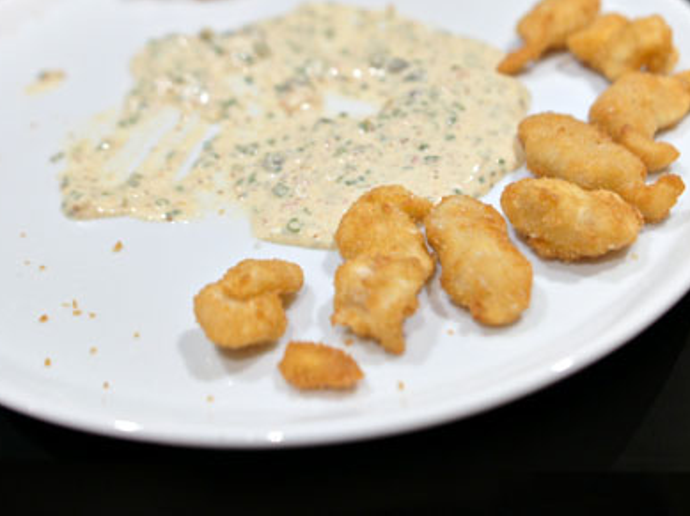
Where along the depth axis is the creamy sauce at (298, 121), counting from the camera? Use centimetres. 48.8
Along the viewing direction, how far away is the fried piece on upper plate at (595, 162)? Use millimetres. 430
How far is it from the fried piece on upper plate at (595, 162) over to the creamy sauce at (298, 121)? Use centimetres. 11.0
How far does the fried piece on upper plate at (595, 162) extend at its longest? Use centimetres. 5.3
